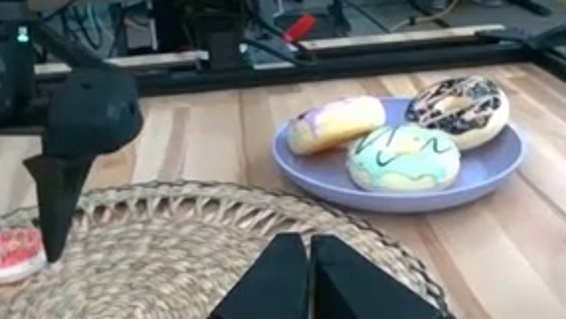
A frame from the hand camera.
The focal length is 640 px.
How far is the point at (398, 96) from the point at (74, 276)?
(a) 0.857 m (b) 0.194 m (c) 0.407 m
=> (c) 0.407 m
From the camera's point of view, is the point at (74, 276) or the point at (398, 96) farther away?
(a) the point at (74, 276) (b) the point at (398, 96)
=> (b) the point at (398, 96)
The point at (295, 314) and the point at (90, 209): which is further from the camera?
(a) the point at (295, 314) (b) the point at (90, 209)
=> (b) the point at (90, 209)
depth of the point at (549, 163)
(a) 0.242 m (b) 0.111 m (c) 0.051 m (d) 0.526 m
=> (d) 0.526 m
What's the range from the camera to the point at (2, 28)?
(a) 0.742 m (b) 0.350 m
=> (b) 0.350 m
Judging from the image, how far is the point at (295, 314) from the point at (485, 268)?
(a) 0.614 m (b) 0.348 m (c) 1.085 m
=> (b) 0.348 m
